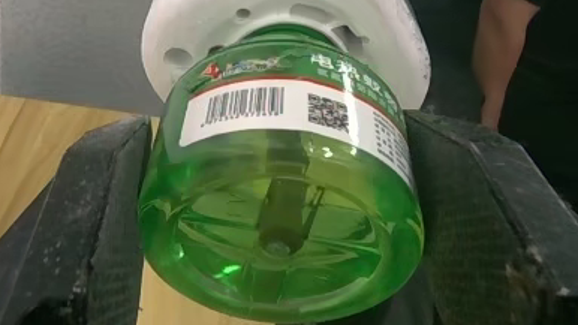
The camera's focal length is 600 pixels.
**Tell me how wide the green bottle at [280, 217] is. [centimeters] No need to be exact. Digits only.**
4

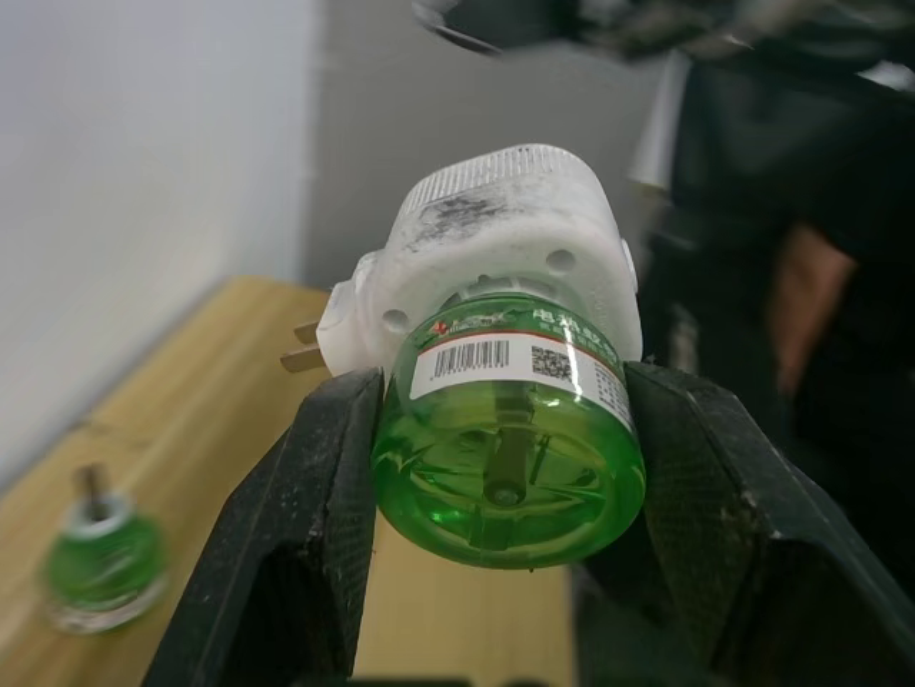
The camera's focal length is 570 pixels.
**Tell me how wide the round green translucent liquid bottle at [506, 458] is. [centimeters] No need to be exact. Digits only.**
4

